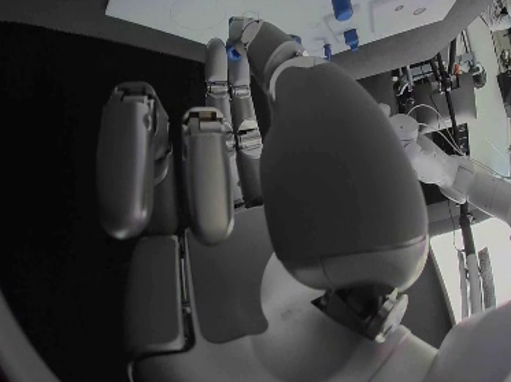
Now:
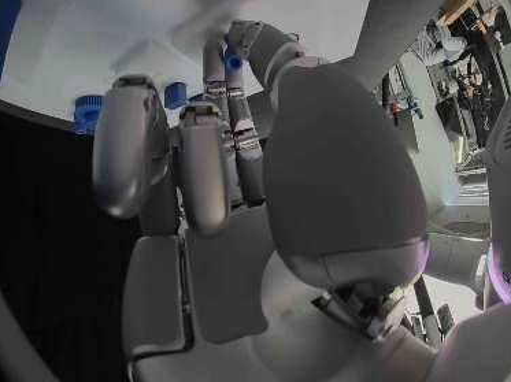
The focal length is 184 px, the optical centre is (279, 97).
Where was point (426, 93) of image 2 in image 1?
[489, 60]
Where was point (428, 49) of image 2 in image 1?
[493, 13]
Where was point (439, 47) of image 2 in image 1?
[504, 13]
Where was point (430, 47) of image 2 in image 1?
[496, 11]
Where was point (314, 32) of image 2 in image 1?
[430, 7]
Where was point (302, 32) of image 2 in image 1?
[426, 7]
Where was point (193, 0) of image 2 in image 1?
out of view
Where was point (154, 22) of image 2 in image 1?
out of view
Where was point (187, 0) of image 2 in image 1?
out of view
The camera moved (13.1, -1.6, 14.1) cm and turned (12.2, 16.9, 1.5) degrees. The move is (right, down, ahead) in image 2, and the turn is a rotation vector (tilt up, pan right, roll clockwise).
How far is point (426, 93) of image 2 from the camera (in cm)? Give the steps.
In image 1: (489, 60)
Lens distortion: too large to triangulate
Estimated depth ≈ 262.5 cm
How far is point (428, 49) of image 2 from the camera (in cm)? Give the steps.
In image 1: (493, 13)
Lens distortion: too large to triangulate
Estimated depth ≈ 207.3 cm
